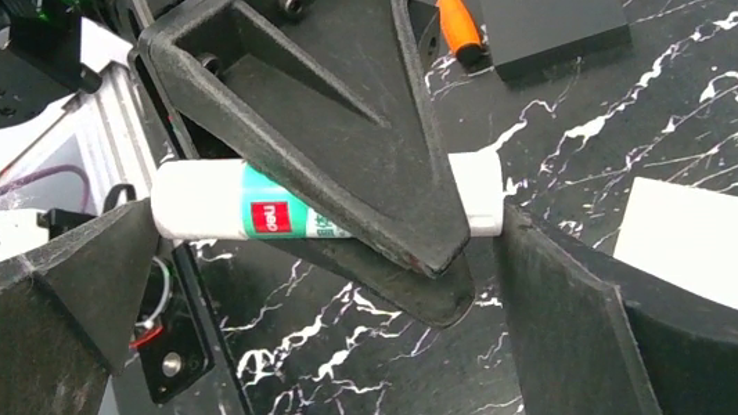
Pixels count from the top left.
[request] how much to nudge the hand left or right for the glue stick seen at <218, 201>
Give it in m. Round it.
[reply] Roughly 0.02 meters to the left.
